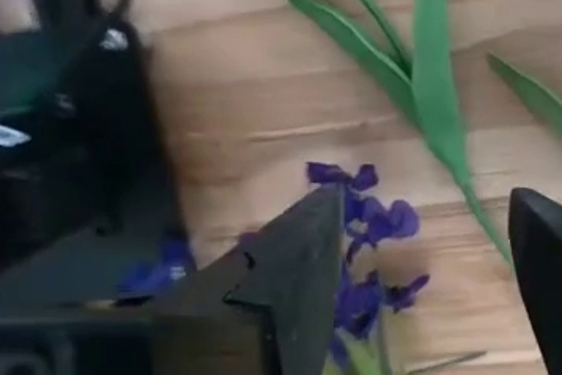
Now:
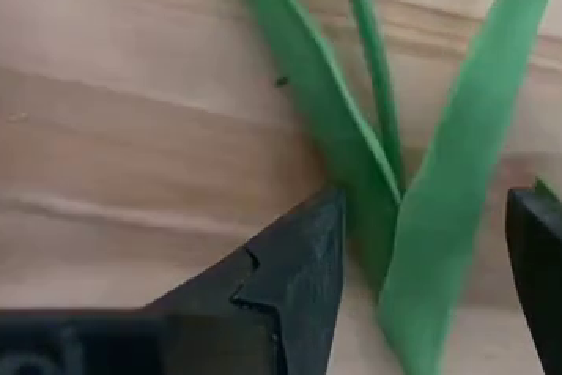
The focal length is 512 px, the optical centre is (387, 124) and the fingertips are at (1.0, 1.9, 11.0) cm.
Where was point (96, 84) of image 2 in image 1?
[265, 75]
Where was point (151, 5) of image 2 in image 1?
[274, 32]
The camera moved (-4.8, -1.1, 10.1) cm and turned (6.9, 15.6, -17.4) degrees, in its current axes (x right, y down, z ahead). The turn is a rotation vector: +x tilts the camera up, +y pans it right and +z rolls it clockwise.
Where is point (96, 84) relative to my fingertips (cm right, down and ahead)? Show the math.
Match in image 1: (265, 75)
Lens distortion: small, but the point shifts too little to triangulate reliably
Depth ≈ 10.5 cm
Right of the camera = (x − centre x) × depth ÷ focal length = (96 − 387) × 10.5 ÷ 512 = -6.0 cm
Down from the camera = (y − centre y) × depth ÷ focal length = (84 − 124) × 10.5 ÷ 512 = -0.8 cm
From the fingertips = (right, down, depth) − fingertips = (-6.0, -0.8, 10.5) − (1.0, 1.9, 11.0) = (-7.0, -2.7, -0.5) cm
Is that point where the fingertips would close? no
